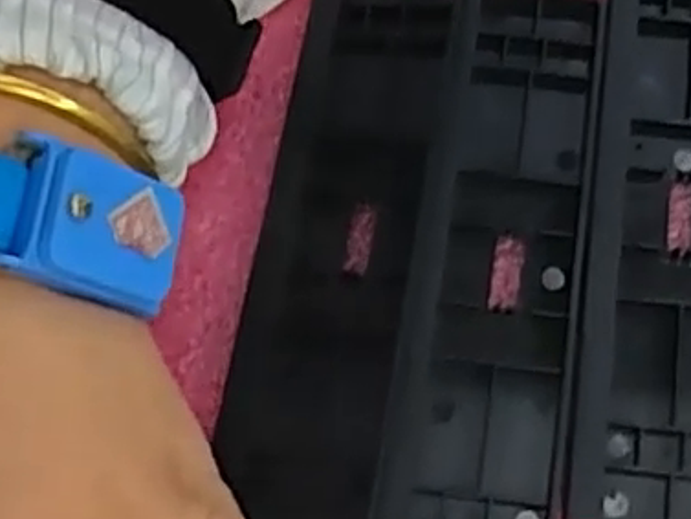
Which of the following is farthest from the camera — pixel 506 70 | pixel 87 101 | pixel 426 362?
pixel 506 70

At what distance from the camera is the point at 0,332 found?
0.218m

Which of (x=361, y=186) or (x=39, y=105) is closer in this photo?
(x=39, y=105)

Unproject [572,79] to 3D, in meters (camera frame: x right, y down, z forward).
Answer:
(0.061, -0.048, 0.287)

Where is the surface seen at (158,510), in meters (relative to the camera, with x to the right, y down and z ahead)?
(-0.035, 0.048, 0.219)

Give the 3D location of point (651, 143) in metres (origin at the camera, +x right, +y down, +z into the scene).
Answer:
(0.080, -0.030, 0.277)

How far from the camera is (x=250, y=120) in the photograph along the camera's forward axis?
0.295 m

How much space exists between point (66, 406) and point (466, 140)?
119mm

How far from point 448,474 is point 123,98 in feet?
0.362

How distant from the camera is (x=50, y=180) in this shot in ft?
0.726

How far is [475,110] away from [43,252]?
0.119m

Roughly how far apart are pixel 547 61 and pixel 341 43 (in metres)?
0.057

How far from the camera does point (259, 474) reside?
26.0cm

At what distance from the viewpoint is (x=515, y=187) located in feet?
0.900

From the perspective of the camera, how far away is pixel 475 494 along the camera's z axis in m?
0.252

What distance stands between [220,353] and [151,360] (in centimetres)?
4.1

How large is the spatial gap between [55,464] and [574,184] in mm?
140

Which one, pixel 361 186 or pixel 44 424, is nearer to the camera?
pixel 44 424

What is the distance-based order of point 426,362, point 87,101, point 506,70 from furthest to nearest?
point 506,70, point 426,362, point 87,101

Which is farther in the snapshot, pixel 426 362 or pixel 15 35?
pixel 426 362

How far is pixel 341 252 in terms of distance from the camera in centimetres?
27.6

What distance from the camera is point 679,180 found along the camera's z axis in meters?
0.274

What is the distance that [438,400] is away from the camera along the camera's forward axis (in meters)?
0.259
